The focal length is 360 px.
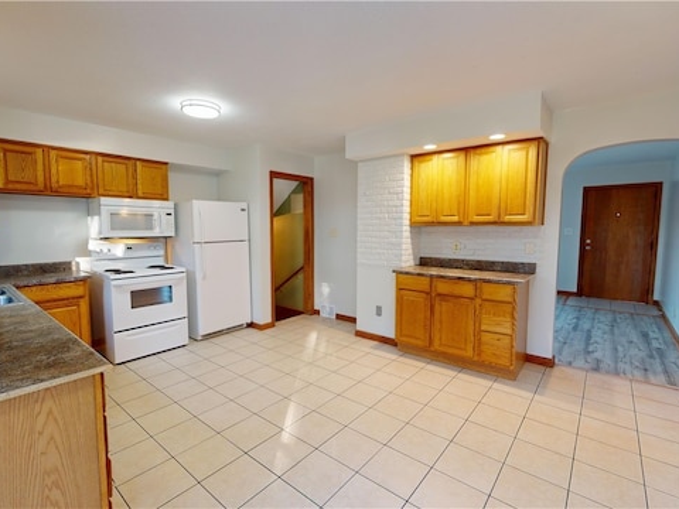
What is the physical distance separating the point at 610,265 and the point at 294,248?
528 centimetres

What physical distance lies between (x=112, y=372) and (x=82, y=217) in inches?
66.5

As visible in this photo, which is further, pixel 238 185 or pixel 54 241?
pixel 238 185

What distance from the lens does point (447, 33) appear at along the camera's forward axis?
6.28 ft

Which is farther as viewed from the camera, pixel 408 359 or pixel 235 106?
pixel 408 359

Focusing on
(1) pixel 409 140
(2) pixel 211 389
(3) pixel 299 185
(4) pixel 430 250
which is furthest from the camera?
(3) pixel 299 185

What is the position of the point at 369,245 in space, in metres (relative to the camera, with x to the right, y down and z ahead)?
(0.34, -0.10, 4.09)

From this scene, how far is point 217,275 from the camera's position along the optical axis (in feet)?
13.6

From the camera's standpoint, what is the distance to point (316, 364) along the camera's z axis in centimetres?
341

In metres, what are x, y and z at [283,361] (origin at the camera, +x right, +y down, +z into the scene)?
(-0.55, 1.05, 3.47)

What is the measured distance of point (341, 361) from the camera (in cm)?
350

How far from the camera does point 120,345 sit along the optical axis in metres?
3.34

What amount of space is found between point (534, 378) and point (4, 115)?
5.10m

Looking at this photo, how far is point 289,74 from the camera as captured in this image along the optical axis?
2375mm

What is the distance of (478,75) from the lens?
8.09 ft

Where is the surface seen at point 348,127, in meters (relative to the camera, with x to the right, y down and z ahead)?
(0.09, -1.30, 3.68)

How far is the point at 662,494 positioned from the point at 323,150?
4266 millimetres

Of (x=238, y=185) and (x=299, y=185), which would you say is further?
(x=299, y=185)

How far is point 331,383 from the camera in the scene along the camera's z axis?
118 inches

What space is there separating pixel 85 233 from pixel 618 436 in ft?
16.0

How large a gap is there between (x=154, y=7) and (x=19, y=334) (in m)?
1.60

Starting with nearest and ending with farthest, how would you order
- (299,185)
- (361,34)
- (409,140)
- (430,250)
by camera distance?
(361,34)
(409,140)
(430,250)
(299,185)

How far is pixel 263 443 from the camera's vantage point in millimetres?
2185
